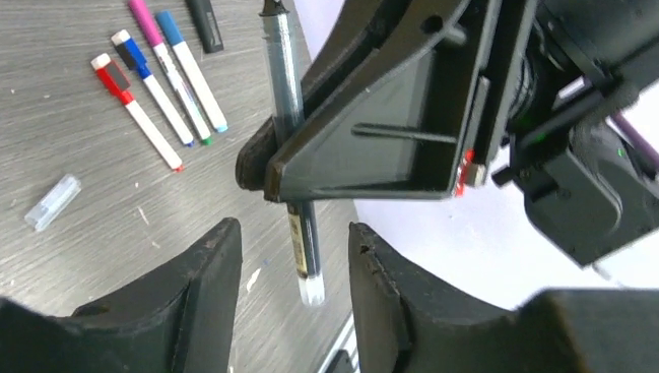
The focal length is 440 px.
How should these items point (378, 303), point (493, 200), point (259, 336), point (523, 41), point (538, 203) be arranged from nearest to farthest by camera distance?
point (378, 303)
point (523, 41)
point (538, 203)
point (259, 336)
point (493, 200)

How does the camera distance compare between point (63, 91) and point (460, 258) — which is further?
point (460, 258)

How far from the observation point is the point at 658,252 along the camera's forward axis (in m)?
0.584

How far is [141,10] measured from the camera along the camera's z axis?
1.170ft

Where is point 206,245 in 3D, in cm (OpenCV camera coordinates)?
(-3.2, 1.6, 11.4)

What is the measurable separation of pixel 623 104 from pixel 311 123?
0.168 m

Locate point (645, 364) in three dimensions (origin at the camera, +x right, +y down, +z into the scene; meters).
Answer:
(0.023, 0.013, 0.033)

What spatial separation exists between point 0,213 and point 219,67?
26.2cm

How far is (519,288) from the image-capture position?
2.272 ft

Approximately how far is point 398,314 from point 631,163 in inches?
9.13

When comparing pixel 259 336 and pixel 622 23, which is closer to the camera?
pixel 622 23

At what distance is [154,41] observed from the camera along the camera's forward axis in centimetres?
36.8

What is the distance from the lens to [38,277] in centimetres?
26.4

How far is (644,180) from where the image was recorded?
0.800 ft

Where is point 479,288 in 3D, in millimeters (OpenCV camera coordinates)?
(239, 162, 720)

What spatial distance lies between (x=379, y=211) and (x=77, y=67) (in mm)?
518

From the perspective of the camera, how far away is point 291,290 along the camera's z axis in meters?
0.512

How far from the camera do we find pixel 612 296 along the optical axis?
1.45 inches

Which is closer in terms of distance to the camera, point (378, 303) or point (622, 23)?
point (378, 303)

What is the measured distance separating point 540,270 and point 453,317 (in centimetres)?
67.7

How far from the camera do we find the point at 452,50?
0.540 feet

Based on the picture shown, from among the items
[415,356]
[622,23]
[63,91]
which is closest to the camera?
[415,356]

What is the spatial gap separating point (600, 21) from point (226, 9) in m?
0.381
